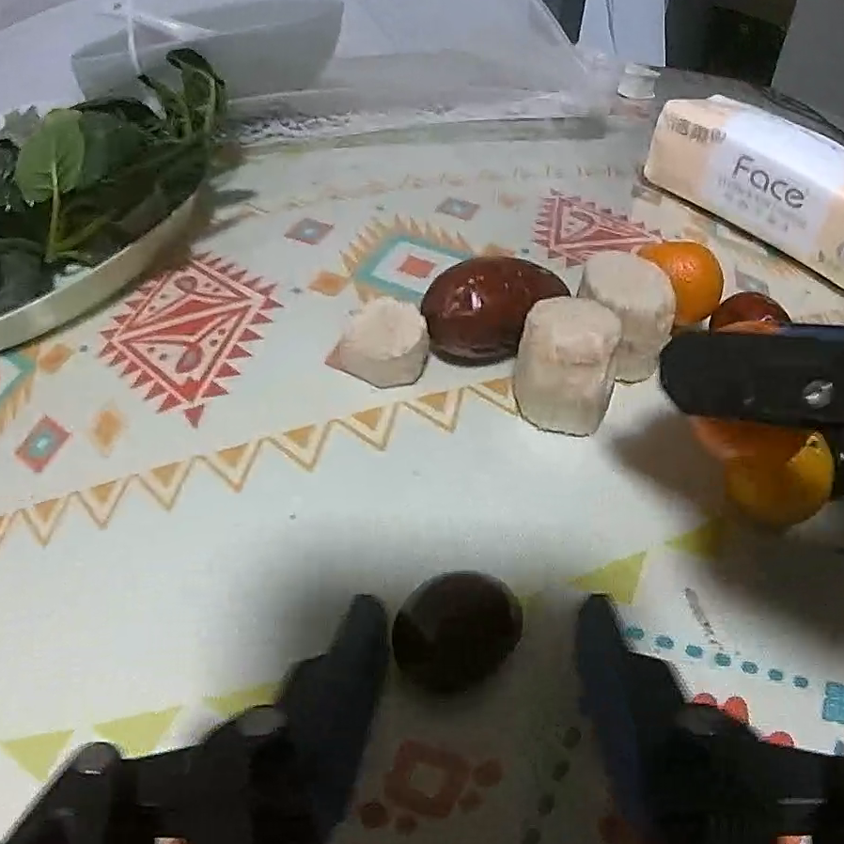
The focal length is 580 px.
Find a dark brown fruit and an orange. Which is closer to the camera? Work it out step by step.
Dark brown fruit: at (455, 632), depth: about 11.0 cm
Orange: at (690, 263), depth: about 18.6 cm
Compare the depths: 11.0 < 18.6
Closer: dark brown fruit
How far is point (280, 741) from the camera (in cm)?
7.4
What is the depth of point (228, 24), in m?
0.301
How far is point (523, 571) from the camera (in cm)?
14.1
